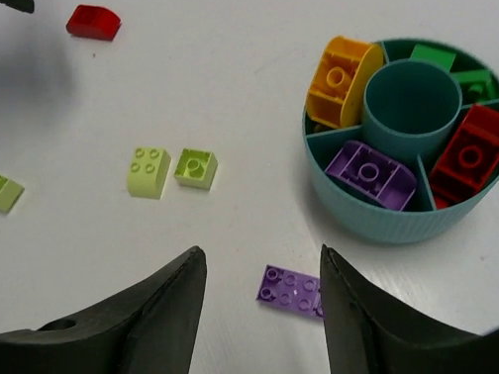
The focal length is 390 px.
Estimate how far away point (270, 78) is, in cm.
42.4
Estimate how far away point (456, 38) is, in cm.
40.9
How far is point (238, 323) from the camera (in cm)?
33.4
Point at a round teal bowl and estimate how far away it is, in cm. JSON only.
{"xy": [384, 131], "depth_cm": 25.0}
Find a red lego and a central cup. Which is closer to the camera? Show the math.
Red lego: pixel (486, 133), depth ≈ 25.4 cm
Central cup: pixel (413, 99), depth ≈ 28.4 cm
Depths: 25.4 < 28.4
Closer to the camera: red lego
